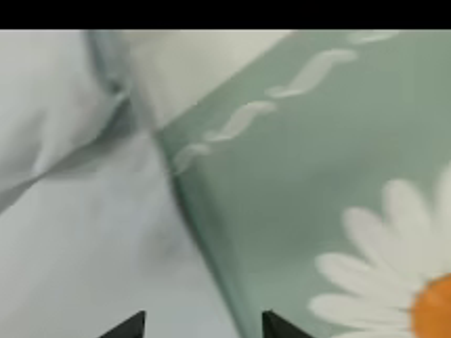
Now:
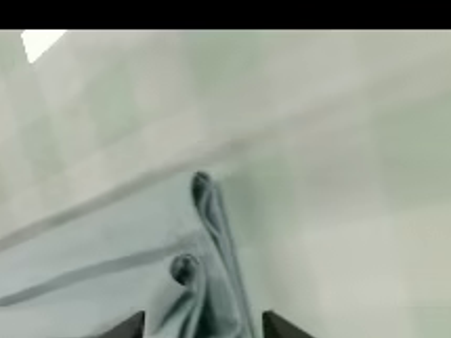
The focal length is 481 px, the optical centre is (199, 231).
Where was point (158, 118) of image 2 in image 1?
out of view
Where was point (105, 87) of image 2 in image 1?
out of view
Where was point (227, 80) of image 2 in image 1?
out of view
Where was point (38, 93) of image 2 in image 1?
out of view
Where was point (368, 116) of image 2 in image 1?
out of view
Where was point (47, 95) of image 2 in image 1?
out of view
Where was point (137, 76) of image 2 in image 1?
out of view
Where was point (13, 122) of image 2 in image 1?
out of view
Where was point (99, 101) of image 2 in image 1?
out of view
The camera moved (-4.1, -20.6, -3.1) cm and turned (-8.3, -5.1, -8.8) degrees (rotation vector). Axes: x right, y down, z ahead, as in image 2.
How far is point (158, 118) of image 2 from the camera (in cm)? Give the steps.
Match in image 1: out of view, so can't triangulate
Depth by eye ≈ 26.7 cm
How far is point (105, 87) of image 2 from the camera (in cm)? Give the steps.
Match in image 1: out of view, so can't triangulate
Depth by eye ≈ 28.5 cm
